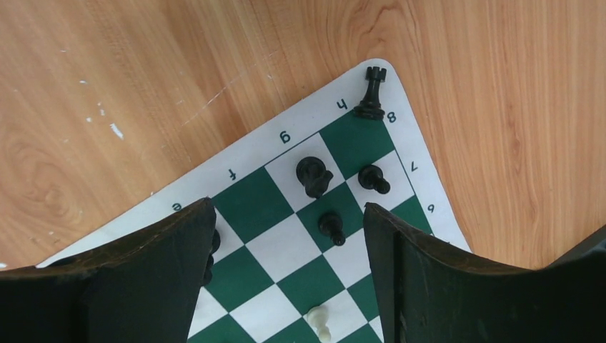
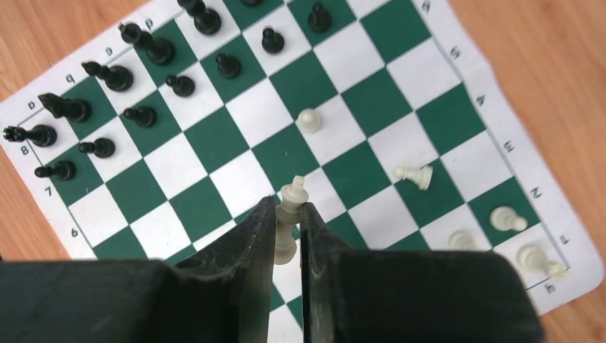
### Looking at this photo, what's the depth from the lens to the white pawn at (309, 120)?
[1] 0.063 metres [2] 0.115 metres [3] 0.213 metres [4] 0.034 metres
[3] 0.213 metres

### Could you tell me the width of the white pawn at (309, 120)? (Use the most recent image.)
0.017 metres

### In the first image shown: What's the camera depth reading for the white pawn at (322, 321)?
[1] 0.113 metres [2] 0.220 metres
[2] 0.220 metres

